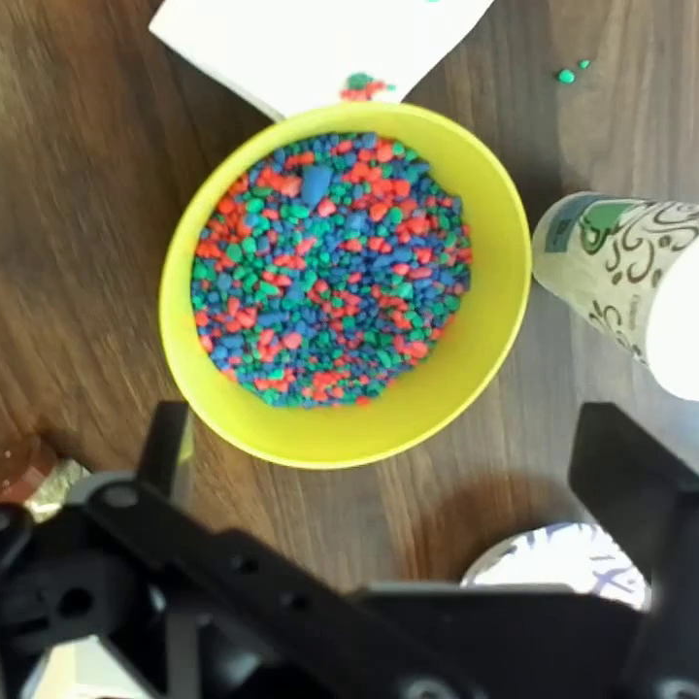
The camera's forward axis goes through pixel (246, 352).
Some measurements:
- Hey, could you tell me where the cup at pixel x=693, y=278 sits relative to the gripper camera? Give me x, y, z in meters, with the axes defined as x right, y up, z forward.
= (0.189, 0.031, 0.303)
